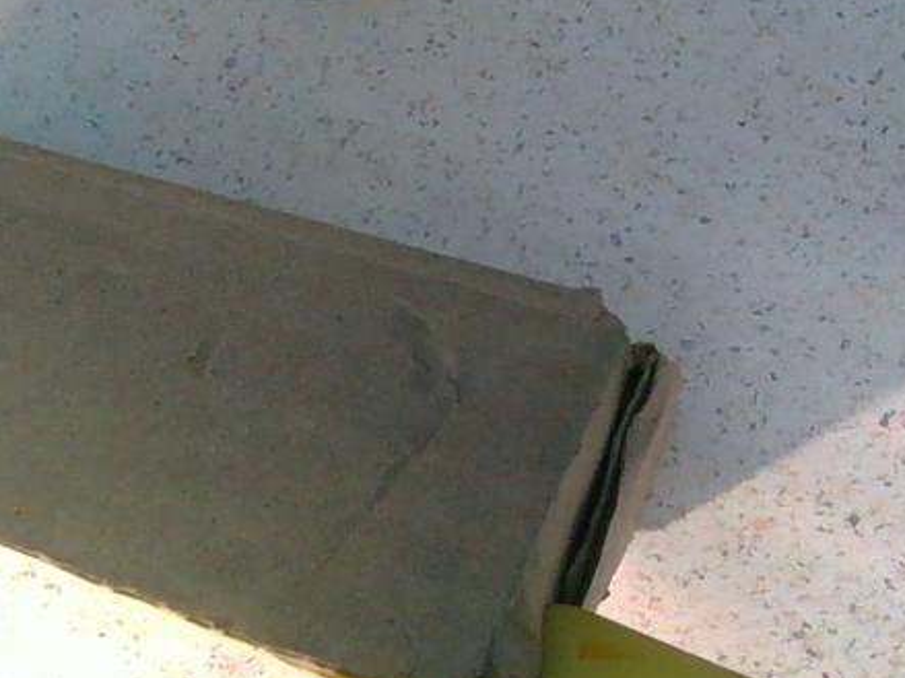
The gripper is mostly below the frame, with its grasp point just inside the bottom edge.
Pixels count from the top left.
Image up/down needed from the tool axis for the box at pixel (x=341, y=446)	up
sideways offset of the box from fingertips (metres; count left as positive)	0.02
the box camera range (metres)	0.09
